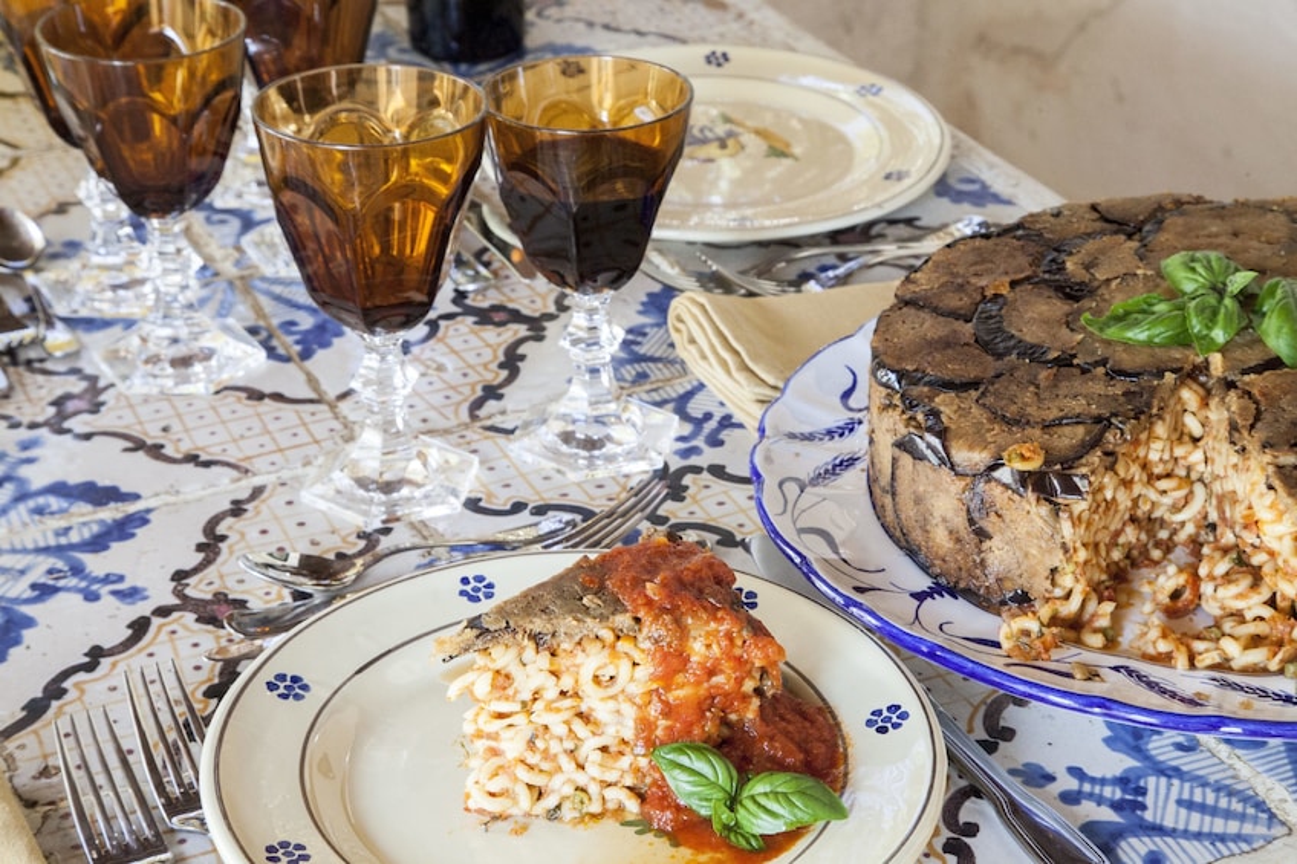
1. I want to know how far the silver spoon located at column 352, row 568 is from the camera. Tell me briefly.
Its depth is about 32.0in.
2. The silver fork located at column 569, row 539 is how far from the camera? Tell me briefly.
I'd estimate 32.9in.
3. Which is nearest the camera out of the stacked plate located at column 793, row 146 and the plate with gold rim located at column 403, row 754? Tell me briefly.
The plate with gold rim sits closer.
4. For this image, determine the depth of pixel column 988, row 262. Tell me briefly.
Roughly 35.6in from the viewpoint.
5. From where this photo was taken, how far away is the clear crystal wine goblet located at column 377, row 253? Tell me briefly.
Close to 32.6in.
